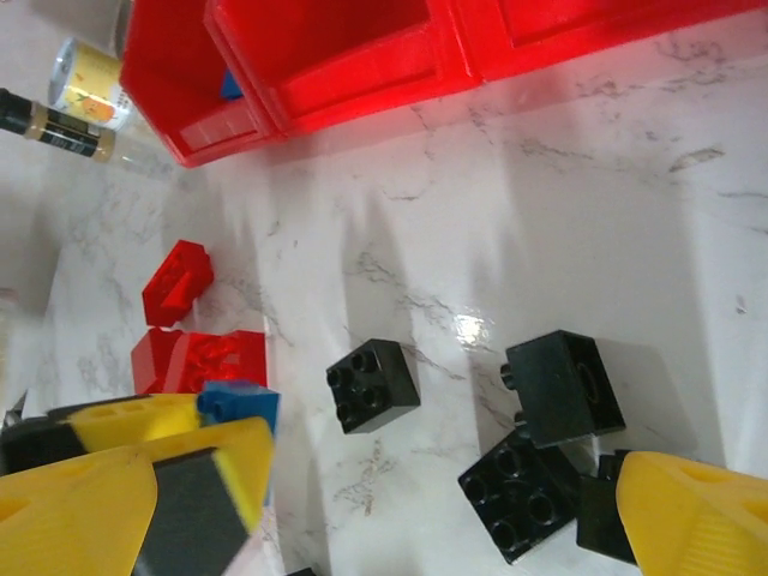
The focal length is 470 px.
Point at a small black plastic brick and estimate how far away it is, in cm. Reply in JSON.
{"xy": [372, 384], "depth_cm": 20.0}
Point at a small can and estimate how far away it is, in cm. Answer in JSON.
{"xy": [84, 89], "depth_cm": 47.9}
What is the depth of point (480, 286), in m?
0.195
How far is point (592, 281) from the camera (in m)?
0.166
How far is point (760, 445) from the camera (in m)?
0.130
